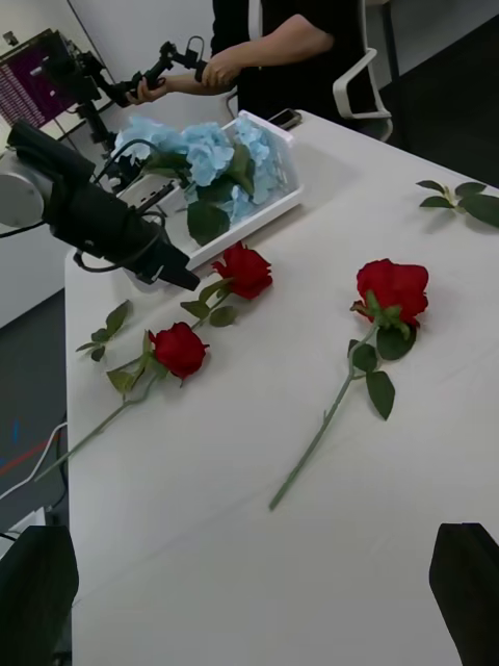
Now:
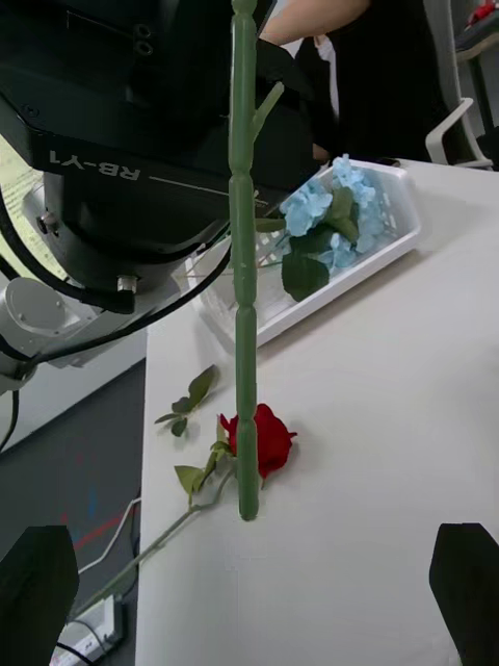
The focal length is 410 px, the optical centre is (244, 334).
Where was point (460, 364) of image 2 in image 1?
[315, 303]
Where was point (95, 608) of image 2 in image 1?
[26, 519]
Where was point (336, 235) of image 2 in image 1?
[236, 187]
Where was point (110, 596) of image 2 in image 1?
[41, 508]
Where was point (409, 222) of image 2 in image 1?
[295, 180]
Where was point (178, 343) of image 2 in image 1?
[95, 279]
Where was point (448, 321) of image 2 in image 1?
[313, 268]
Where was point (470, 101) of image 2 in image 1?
[374, 52]
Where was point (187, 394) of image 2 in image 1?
[105, 326]
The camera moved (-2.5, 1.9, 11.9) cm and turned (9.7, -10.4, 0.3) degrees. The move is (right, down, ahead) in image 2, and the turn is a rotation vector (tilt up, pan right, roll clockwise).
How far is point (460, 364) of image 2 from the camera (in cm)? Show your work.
In image 1: (315, 303)
Lens distortion: small
Corrected for the turn = (315, 303) rotated by (-9.7, 10.4, -0.3) degrees = (395, 372)
Disparity in x = 395 - 460 = -65 px
Pixels from centre = 395 - 244 = 151 px
Depth = (focal length * move right - pixels from centre * move ahead) / disparity = (410 * (-2.5) - 151 * 11.9) / (-65) = (-1025 - 1796.9) / (-65) = -2821.9 / (-65) = 43.4 cm
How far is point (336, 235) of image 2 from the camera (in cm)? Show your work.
In image 1: (236, 187)
Lens distortion: small
Corrected for the turn = (236, 187) rotated by (-9.7, 10.4, -0.3) degrees = (309, 260)
Disparity in x = 309 - 336 = -27 px
Pixels from centre = 309 - 244 = 65 px
Depth = (focal length * move right - pixels from centre * move ahead) / disparity = (410 * (-2.5) - 65 * 11.9) / (-27) = (-1025 - 773.5) / (-27) = -1798.5 / (-27) = 66.6 cm
